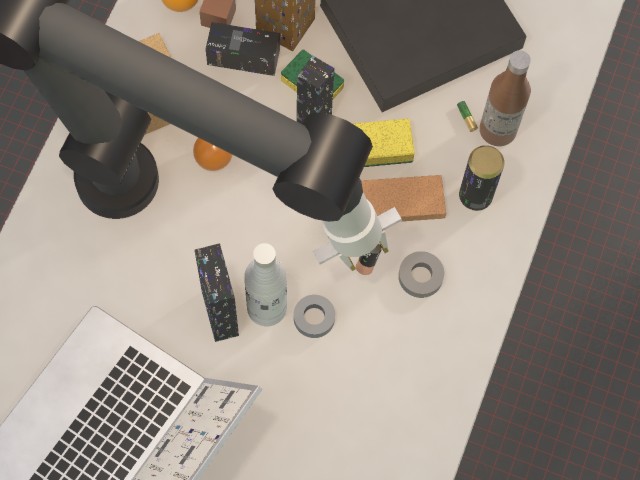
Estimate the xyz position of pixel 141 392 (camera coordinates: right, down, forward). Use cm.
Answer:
(-26.0, 22.2, 208.6)

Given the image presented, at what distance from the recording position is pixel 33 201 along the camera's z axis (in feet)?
7.227

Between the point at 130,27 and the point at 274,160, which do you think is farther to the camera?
the point at 130,27

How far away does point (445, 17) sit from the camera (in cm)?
228.5

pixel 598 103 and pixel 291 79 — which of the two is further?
pixel 598 103

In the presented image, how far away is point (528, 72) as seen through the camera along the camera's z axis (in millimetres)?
2300

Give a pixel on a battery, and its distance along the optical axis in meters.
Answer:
(368, 261), 2.070 meters

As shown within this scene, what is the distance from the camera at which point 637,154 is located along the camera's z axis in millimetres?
3030

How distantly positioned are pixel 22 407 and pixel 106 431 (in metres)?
0.128

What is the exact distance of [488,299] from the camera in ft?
7.088

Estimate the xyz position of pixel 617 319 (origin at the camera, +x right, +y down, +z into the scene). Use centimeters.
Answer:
(60.2, 16.1, 289.7)

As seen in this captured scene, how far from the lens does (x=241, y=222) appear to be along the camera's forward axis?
219.7cm

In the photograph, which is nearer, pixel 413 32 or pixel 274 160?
pixel 274 160

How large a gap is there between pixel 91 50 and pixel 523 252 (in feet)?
2.520

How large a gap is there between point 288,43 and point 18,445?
756 mm

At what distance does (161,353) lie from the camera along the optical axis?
2107 mm

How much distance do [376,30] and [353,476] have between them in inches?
27.87

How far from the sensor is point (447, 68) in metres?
2.252
